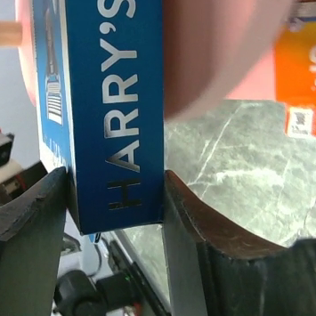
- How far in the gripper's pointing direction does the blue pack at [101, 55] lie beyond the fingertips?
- around 1.3 centimeters
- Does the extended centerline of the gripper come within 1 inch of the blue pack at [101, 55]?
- no
